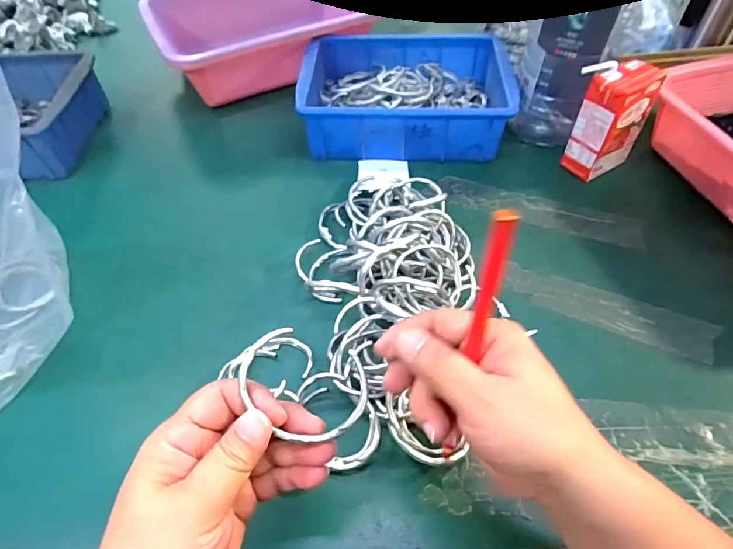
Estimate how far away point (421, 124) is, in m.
0.515
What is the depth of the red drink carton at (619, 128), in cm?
47.3
